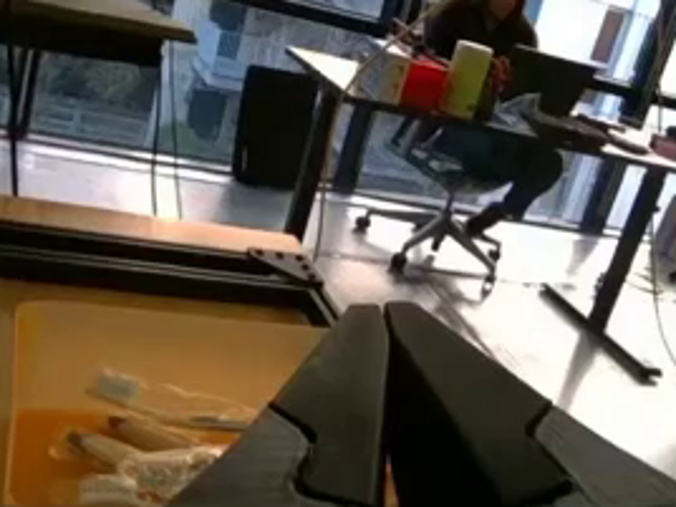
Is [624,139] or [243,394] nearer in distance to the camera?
[243,394]

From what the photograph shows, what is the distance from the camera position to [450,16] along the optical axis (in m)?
2.90

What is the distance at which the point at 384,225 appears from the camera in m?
3.75

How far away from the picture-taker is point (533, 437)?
0.227 ft

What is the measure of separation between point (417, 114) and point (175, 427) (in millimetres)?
1942

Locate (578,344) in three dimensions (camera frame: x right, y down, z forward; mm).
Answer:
(900, 335, 3109)

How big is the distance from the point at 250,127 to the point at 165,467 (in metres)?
3.12

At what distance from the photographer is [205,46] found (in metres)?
3.45

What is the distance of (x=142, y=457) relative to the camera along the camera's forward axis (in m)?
0.43

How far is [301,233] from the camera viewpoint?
2.78 meters

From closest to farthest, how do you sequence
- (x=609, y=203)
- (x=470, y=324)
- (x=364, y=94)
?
1. (x=364, y=94)
2. (x=470, y=324)
3. (x=609, y=203)

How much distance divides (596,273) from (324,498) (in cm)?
400.4

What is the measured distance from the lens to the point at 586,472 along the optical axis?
0.207 ft

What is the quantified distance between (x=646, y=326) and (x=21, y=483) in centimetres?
336.1

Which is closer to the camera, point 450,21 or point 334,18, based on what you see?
point 450,21

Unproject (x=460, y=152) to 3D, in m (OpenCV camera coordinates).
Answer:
(0.459, -0.383, 3.061)

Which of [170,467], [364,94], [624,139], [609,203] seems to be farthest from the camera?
[609,203]

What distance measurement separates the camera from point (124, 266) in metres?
0.68

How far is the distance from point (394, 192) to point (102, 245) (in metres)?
3.12

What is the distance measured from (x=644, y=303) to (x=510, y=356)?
1.19 metres

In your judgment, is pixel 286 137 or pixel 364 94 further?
pixel 286 137

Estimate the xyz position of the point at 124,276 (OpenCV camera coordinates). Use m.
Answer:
(-0.175, 0.018, 0.669)

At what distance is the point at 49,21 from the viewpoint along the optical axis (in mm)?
1034
